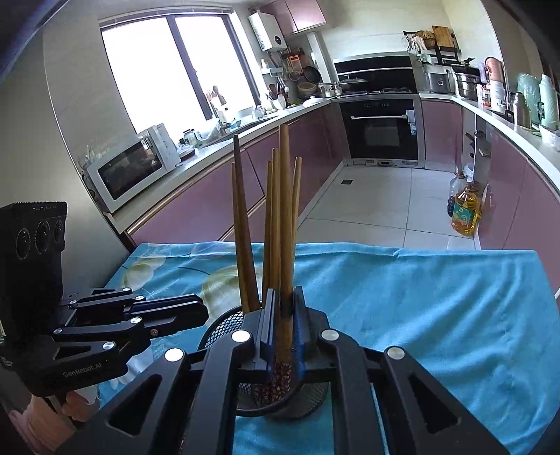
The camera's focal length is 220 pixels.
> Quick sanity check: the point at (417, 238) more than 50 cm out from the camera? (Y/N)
Y
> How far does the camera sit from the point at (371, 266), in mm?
269 mm
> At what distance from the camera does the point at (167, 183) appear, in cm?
75.2 cm
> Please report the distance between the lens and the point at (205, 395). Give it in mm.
49 mm
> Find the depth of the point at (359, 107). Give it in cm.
173.3 cm
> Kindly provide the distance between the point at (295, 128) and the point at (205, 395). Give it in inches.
65.3 in
